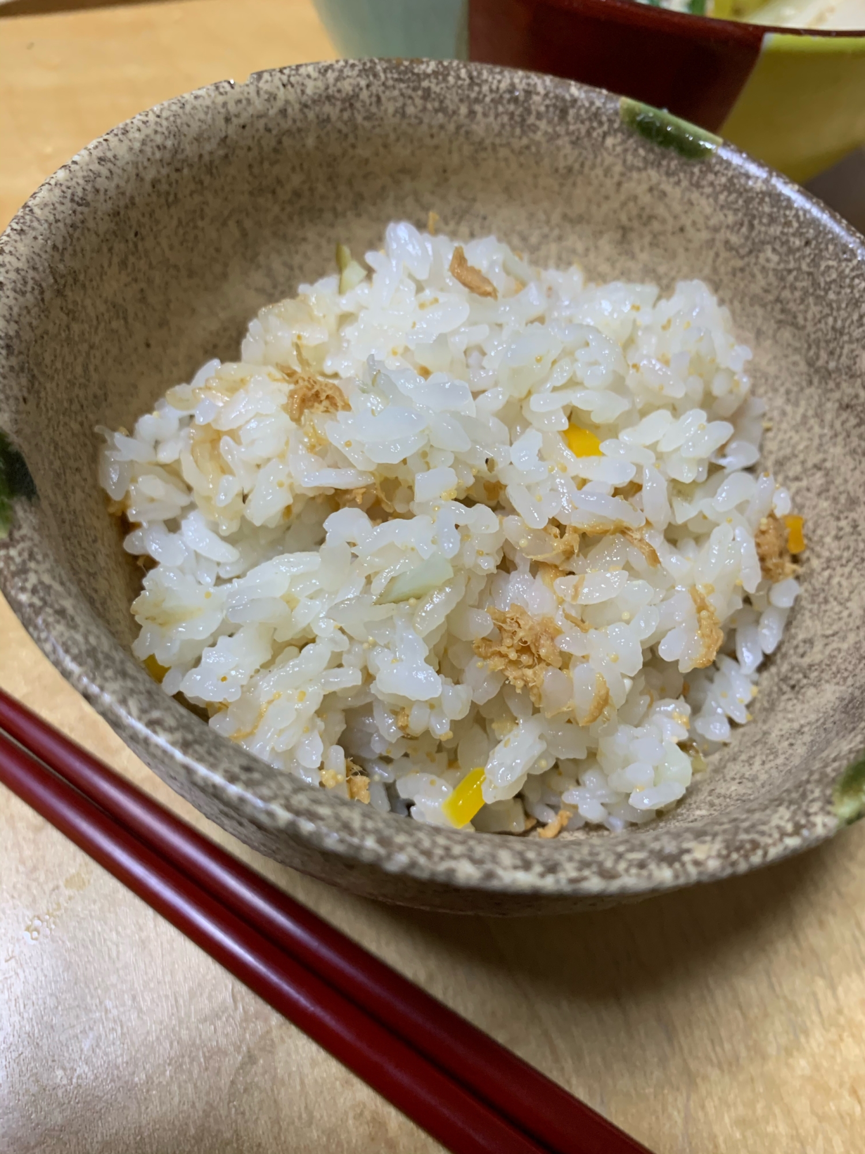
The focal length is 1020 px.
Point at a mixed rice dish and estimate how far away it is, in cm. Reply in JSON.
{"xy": [468, 538], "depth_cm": 12.8}
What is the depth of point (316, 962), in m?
0.131
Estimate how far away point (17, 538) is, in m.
0.106
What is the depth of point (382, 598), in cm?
12.5
